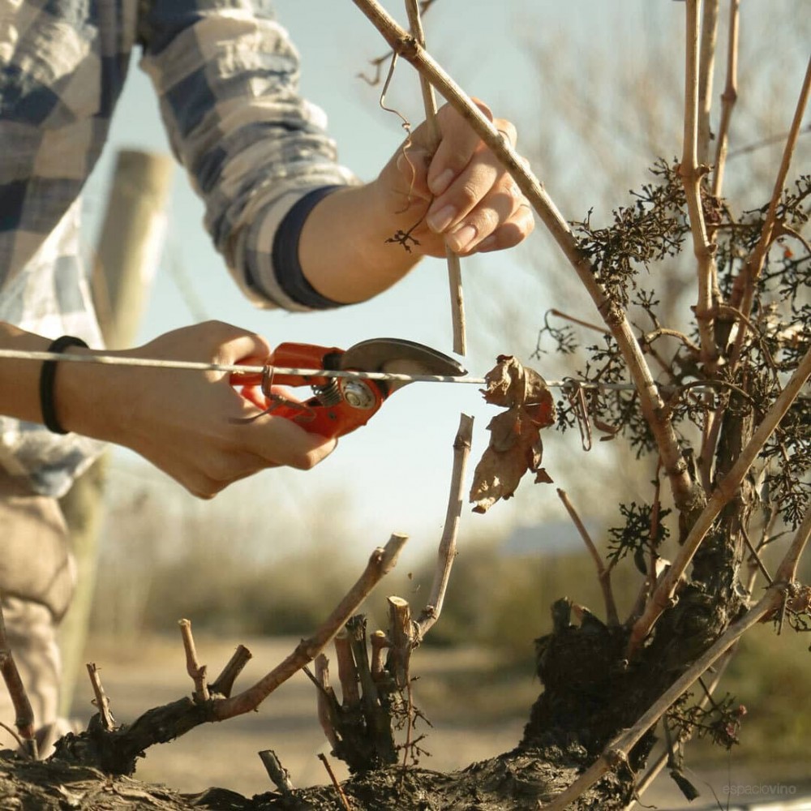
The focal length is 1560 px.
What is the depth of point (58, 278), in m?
1.39
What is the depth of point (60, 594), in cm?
144.8
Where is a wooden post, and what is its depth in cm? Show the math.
Position in the image: (120, 328)
Edge pixels: (63, 714), (144, 154)
Size in the image = √((144 − 63)² + (714 − 154)²) = 566 px
Real size ≈ 90.5 cm
Distance from the camera = focal length × real size ÷ size in the image = 1560 × 90.5 ÷ 566 = 249.4 cm
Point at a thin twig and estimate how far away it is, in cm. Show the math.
Position in the image: (448, 529)
Edge pixels: (421, 639), (469, 417)
Size in the image = √((469 − 421)² + (639 − 417)²) = 227 px
Real size ≈ 13.3 cm
Distance from the camera = focal length × real size ÷ size in the image = 1560 × 13.3 ÷ 227 = 91.4 cm
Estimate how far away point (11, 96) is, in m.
1.27
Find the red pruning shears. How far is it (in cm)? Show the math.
Position in the image: (343, 392)
Edge pixels: (251, 398), (455, 361)
Size in the image = √((455 − 251)² + (398 − 361)²) = 207 px
Real size ≈ 12.1 cm
Distance from the camera = focal length × real size ÷ size in the image = 1560 × 12.1 ÷ 207 = 91.2 cm
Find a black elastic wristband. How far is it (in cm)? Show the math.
Position in the image: (49, 383)
Edge pixels: (45, 426), (63, 335)
Size in the image = √((63 − 45)² + (426 − 335)²) = 93 px
Real size ≈ 5.9 cm
Distance from the camera = focal length × real size ÷ size in the image = 1560 × 5.9 ÷ 93 = 99.0 cm
